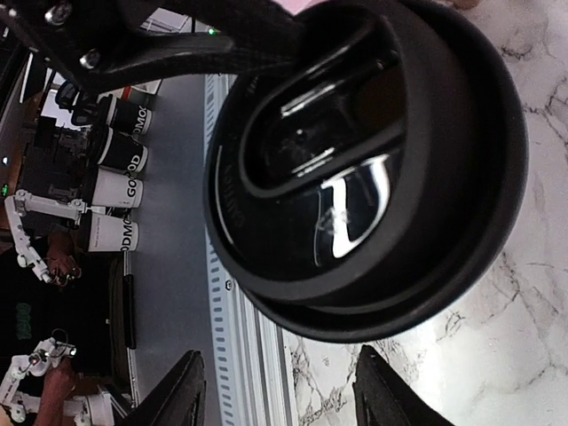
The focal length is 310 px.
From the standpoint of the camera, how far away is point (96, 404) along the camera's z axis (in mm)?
687

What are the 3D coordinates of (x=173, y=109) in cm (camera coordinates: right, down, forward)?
(-19.1, -18.7, 52.4)

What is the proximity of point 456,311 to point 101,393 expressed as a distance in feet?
3.174

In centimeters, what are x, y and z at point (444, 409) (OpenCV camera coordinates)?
(9.1, 10.8, 12.4)

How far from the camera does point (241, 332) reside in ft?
0.882

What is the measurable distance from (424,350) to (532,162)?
0.371 feet

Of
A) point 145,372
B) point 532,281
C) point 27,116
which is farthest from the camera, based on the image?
point 27,116

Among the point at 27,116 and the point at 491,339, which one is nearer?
the point at 491,339

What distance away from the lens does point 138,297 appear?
0.545 m

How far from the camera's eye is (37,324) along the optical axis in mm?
736

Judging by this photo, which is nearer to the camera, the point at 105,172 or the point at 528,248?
the point at 528,248

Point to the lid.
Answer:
(365,160)

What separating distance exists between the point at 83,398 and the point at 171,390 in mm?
1016

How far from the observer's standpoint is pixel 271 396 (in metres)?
0.230

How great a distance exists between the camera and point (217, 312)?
310 mm

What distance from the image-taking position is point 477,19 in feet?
0.442

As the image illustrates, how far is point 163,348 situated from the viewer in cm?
42.1

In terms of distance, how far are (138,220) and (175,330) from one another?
28.9 cm
